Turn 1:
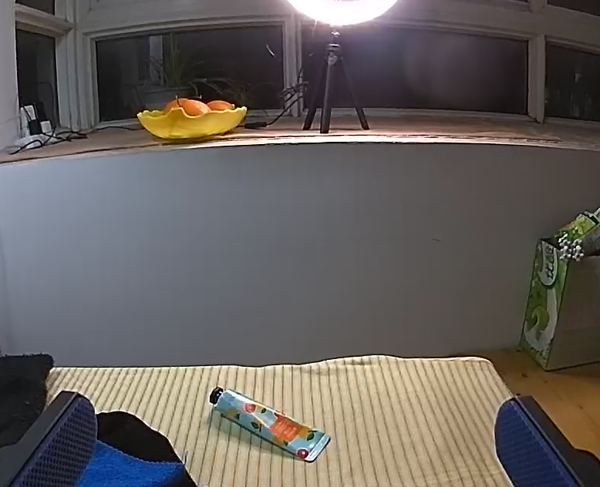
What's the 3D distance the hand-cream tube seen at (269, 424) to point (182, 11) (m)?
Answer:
Roughly 1.350 metres in a straight line.
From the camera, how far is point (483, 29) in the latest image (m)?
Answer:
About 1.446 metres.
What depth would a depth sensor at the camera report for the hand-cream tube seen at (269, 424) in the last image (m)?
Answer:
The hand-cream tube seen at (269, 424) in the last image sits about 0.381 metres away.
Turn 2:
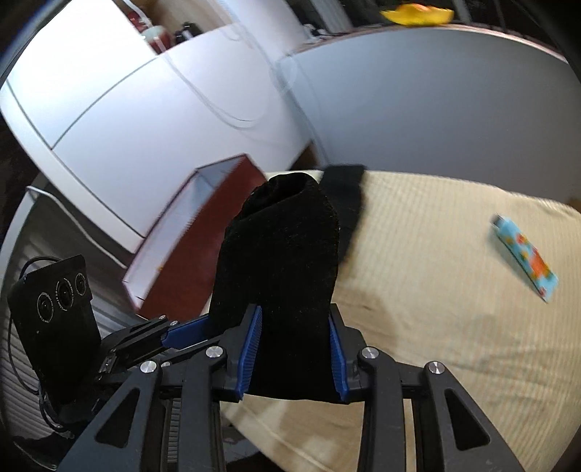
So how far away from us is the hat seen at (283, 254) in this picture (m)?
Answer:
Maybe 0.123 metres.
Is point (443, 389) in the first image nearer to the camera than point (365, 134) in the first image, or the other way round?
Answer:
Point (443, 389) in the first image, it seems.
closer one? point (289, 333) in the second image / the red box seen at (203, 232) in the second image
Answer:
Should be point (289, 333) in the second image.
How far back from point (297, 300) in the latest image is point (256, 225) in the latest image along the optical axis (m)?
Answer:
0.030 metres.
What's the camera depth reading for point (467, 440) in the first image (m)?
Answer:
Point (467, 440) in the first image sits about 0.363 metres away.
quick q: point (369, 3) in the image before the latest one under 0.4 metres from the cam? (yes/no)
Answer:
no
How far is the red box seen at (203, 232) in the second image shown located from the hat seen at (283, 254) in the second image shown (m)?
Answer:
approx 0.231 metres
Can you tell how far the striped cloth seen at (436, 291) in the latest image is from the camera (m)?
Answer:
Roughly 0.185 metres from the viewpoint.
